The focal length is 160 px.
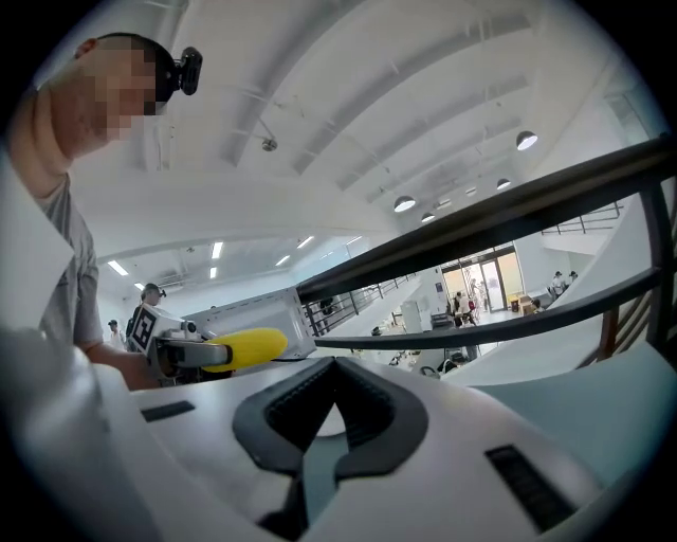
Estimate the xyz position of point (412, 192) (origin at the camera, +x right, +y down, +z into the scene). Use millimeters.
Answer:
(2689, -2943, 5124)

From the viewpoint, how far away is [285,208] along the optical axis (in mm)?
2818

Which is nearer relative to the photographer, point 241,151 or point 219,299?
point 241,151

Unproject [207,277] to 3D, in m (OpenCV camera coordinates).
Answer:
(-4.739, 0.173, 4.866)

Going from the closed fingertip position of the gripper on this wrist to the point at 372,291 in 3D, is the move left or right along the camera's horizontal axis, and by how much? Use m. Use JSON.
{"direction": "right", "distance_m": 1.072}

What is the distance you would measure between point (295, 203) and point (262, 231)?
1005 millimetres

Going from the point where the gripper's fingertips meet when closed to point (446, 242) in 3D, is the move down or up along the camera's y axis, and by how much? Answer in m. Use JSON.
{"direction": "up", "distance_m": 0.102}

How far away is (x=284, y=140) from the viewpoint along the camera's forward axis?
2.248 meters

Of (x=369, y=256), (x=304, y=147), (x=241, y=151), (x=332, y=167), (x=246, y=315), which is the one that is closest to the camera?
(x=369, y=256)

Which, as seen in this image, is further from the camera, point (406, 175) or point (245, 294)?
point (245, 294)

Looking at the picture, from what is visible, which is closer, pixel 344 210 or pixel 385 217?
pixel 344 210

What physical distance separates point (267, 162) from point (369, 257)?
10.905ft

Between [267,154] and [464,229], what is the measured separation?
10.911 ft

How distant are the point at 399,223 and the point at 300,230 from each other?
507.3 cm

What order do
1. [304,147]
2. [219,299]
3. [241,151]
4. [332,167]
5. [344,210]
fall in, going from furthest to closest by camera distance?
[219,299]
[344,210]
[332,167]
[304,147]
[241,151]

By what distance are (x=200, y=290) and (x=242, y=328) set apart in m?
6.609

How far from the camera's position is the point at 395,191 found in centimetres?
475.2

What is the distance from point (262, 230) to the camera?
2.420 m

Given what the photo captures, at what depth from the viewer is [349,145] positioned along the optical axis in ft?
9.342

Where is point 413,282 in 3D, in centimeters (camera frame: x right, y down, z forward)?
(307.6, 37.0, 616.6)

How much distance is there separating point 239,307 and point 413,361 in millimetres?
5827

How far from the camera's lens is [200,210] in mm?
1783

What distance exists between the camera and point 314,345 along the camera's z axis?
20.30 inches

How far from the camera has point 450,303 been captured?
240.44 inches

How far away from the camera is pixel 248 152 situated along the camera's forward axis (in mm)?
2076

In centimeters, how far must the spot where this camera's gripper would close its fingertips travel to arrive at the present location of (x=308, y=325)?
44.4

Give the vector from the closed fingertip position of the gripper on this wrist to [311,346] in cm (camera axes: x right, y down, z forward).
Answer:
(-8.2, 19.4, 39.6)
